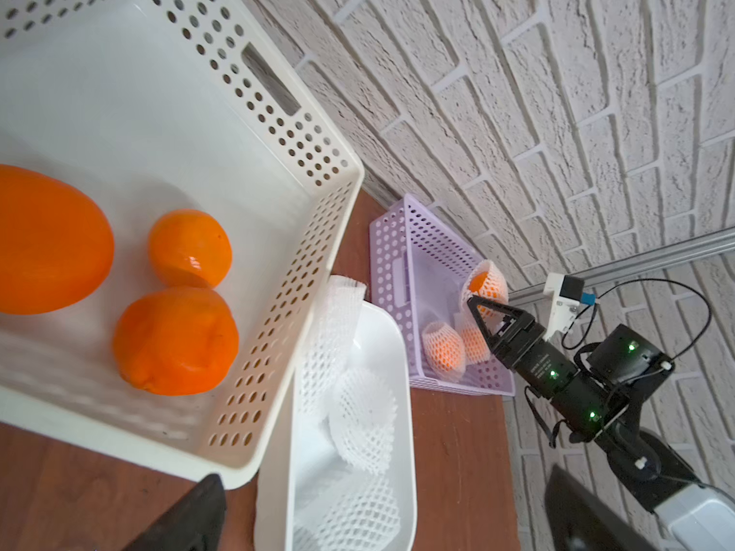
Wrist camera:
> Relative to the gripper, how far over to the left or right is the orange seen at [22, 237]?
Left 7 inches.
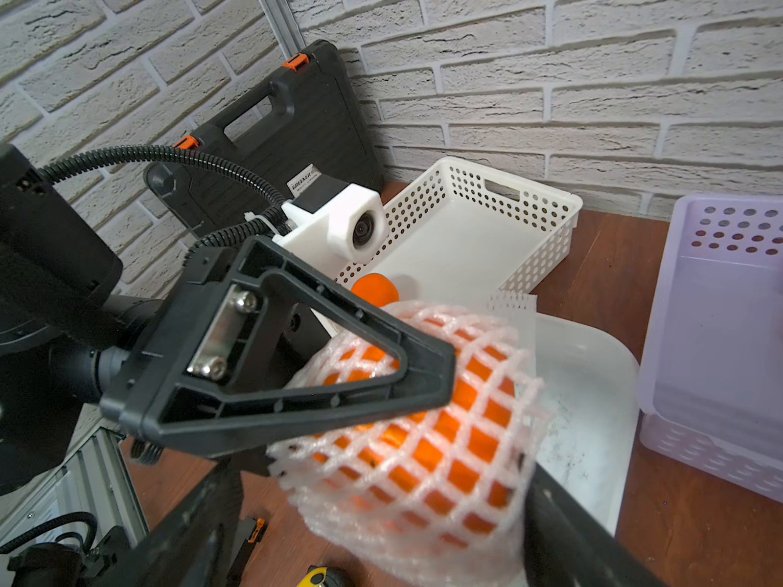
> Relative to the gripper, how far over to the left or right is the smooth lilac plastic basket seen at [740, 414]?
Right 13 inches.
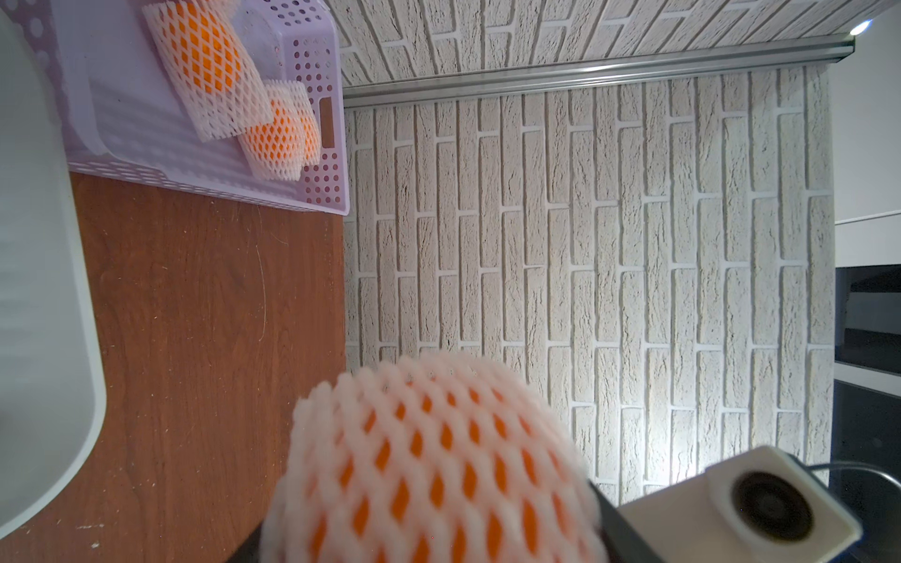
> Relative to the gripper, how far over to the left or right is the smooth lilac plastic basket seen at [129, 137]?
Left 10 inches.
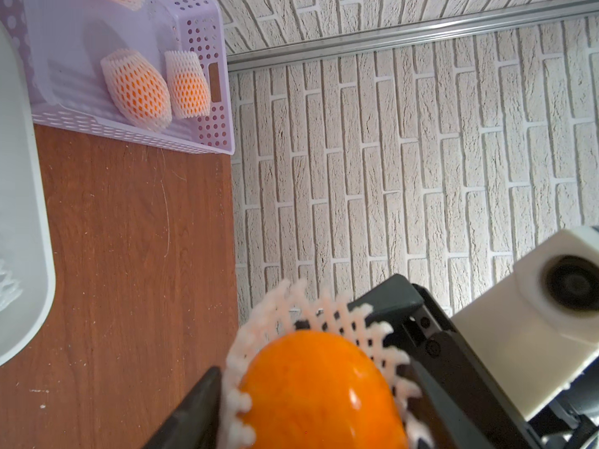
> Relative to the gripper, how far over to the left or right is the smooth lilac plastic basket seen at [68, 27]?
Left 11 inches.
